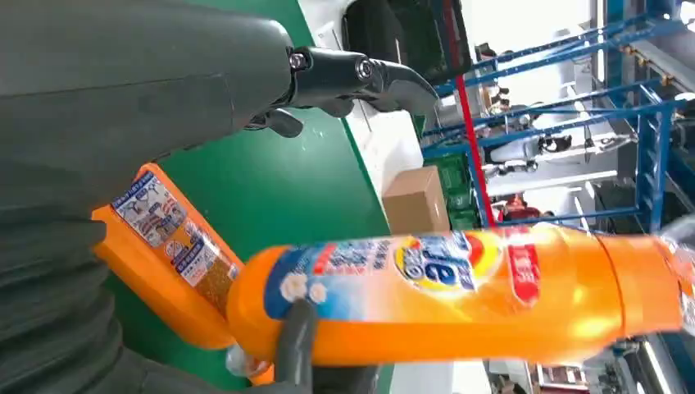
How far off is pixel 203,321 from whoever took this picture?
Approximately 30.0 cm

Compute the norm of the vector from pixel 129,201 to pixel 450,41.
Approximately 151.5 cm

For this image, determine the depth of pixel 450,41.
Approximately 149.0 cm

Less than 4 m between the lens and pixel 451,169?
Yes

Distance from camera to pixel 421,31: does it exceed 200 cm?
No

